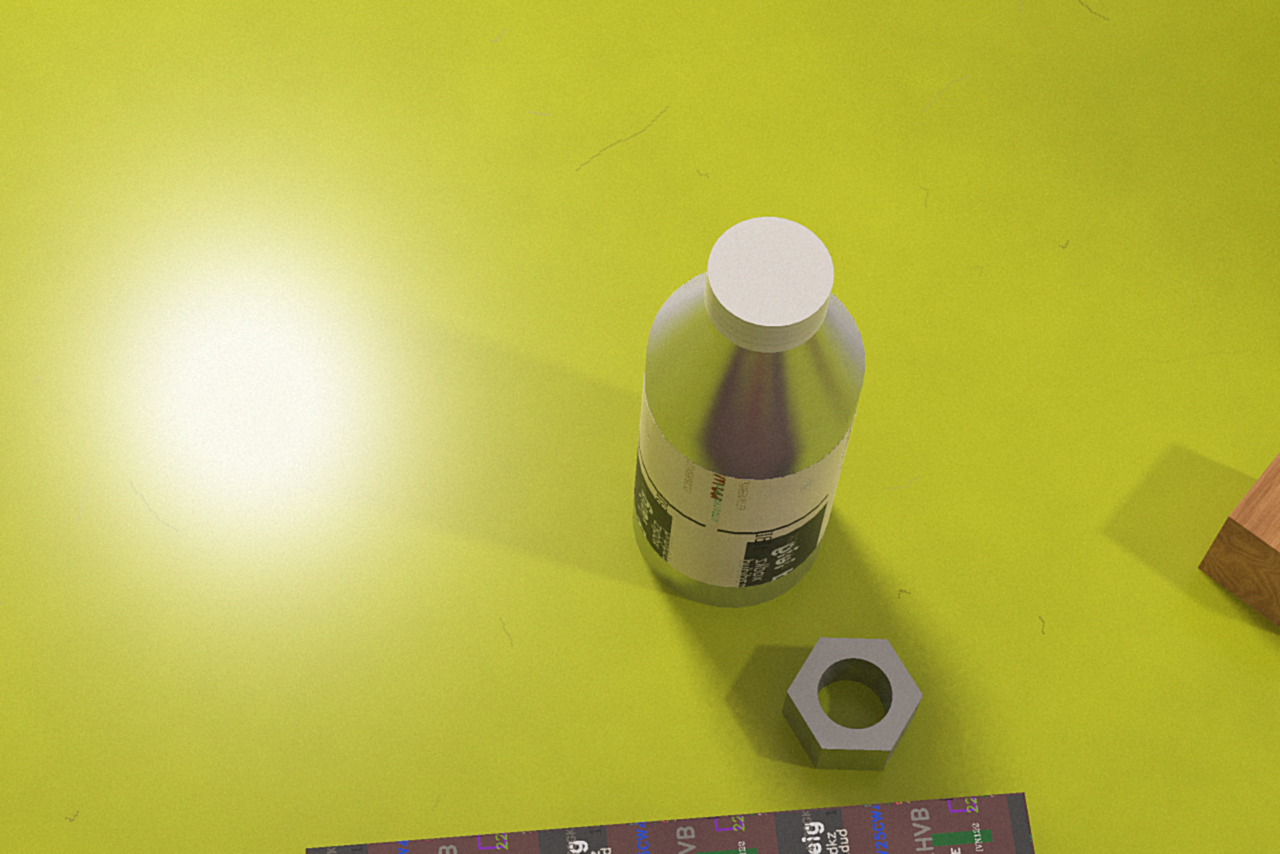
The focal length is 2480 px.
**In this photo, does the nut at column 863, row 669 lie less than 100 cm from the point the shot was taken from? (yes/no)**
yes

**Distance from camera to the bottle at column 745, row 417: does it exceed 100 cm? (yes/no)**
no

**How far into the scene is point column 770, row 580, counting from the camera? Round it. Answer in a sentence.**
I'd estimate 69 cm.

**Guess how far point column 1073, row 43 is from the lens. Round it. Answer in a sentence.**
Point column 1073, row 43 sits about 79 cm away.

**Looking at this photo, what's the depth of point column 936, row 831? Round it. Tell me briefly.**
64 cm or so.

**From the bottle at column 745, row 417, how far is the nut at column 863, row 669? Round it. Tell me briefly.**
Best guess: 11 cm.

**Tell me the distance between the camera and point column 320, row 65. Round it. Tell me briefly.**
Roughly 78 cm from the viewpoint.

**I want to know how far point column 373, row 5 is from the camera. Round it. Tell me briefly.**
Around 79 cm.

